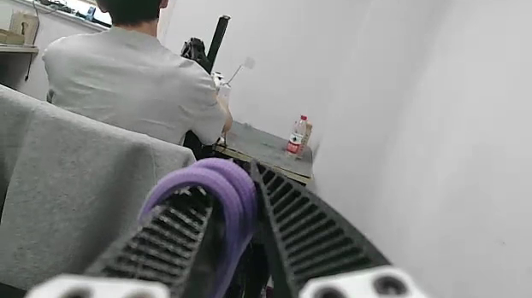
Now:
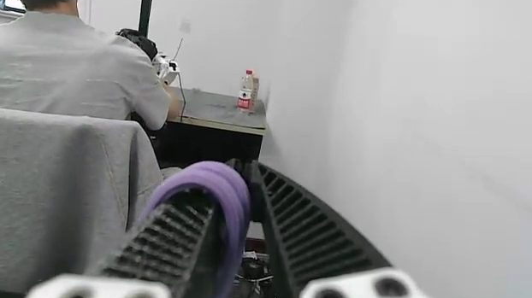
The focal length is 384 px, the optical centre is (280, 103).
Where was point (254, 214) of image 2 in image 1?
on the gripper
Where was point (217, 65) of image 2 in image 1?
[273, 105]
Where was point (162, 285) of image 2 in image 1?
on the gripper
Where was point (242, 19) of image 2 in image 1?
[305, 65]
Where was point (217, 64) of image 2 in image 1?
[273, 104]
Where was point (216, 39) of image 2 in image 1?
[277, 80]
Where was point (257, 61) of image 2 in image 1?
[312, 108]
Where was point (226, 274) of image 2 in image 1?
on the gripper
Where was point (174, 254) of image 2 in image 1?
on the gripper
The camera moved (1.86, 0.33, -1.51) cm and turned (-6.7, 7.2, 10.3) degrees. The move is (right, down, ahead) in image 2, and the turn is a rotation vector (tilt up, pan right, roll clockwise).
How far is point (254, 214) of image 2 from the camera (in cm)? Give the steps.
In image 1: it moves with the camera, so can't triangulate
Depth ≈ 11.8 cm
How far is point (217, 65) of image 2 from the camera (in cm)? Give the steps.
In image 1: (273, 105)
Lens distortion: small
Without the rotation = (273, 105) rotated by (6.7, -7.2, -10.3) degrees = (221, 66)
Parallax in x = 221 − 217 = 4 px, too small to triangulate
Depth ≈ 215.9 cm
